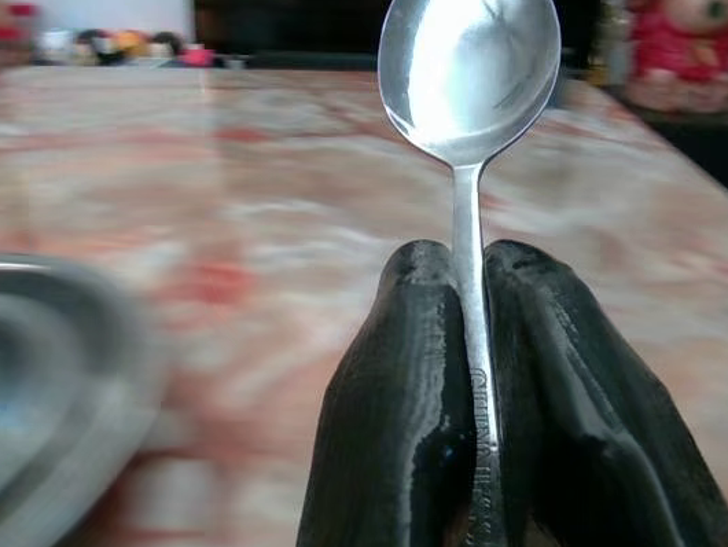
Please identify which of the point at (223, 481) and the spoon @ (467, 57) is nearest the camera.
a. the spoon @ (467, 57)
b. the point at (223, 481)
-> a
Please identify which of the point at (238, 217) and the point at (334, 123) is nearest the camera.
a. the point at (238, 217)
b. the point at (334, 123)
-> a
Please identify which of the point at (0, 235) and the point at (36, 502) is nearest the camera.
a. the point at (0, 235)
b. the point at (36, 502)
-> b
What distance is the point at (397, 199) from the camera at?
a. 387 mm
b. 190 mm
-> a
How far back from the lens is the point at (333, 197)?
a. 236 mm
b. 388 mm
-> b
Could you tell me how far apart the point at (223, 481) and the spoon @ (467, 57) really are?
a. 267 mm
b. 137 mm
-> b
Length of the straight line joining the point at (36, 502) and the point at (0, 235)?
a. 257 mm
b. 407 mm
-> a
